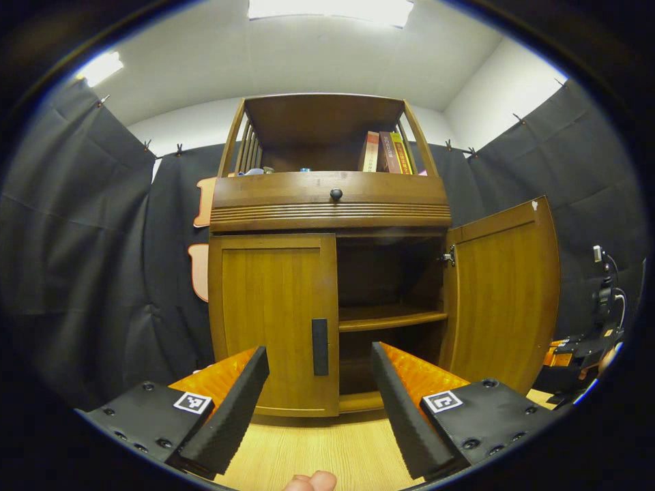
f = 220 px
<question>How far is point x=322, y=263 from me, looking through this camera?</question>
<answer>Estimated at 447 mm.</answer>
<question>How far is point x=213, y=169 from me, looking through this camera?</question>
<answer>Estimated at 1022 mm.</answer>
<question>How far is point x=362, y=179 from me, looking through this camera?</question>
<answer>Estimated at 490 mm.</answer>
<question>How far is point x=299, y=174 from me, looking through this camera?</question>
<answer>Estimated at 487 mm.</answer>
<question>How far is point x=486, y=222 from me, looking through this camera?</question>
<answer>Estimated at 346 mm.</answer>
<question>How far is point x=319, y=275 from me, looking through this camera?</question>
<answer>Estimated at 442 mm.</answer>
